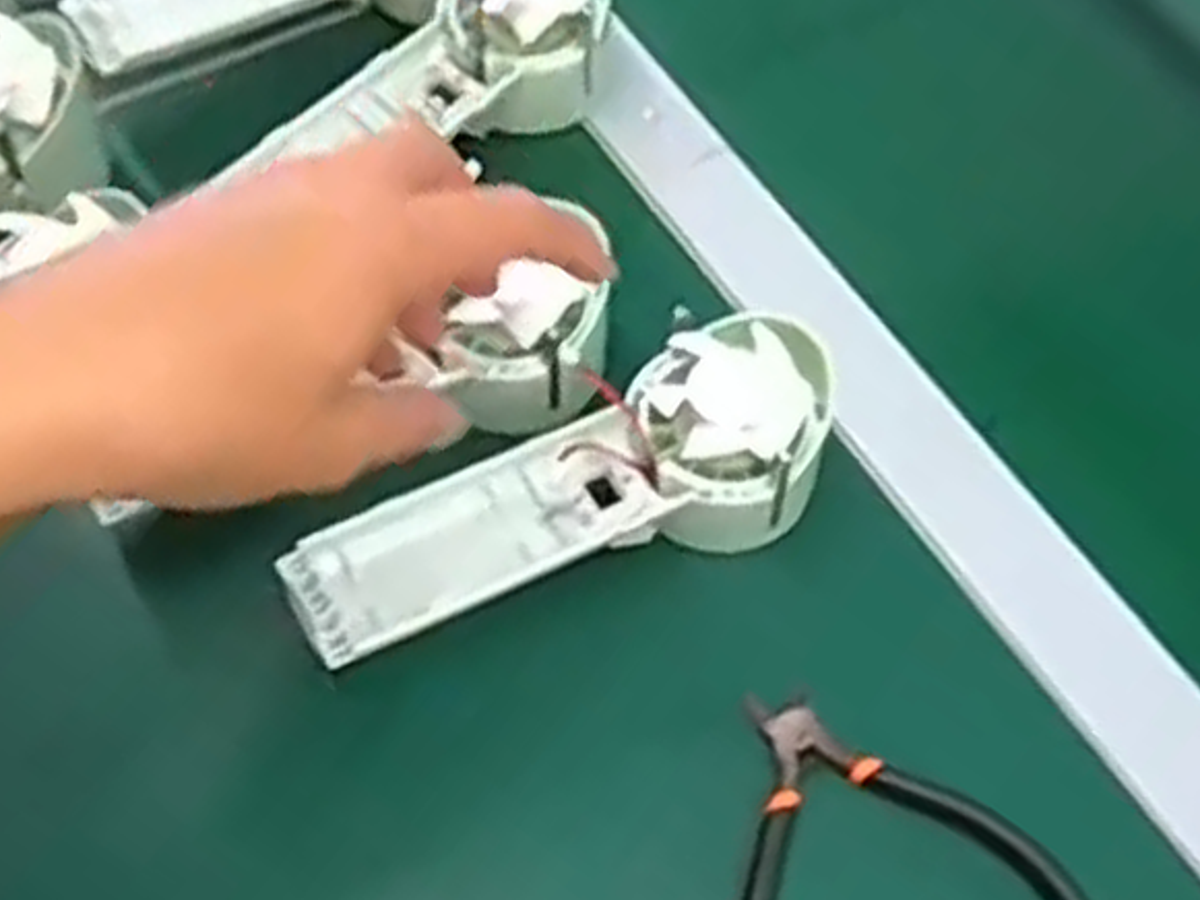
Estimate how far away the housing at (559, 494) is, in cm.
46.0
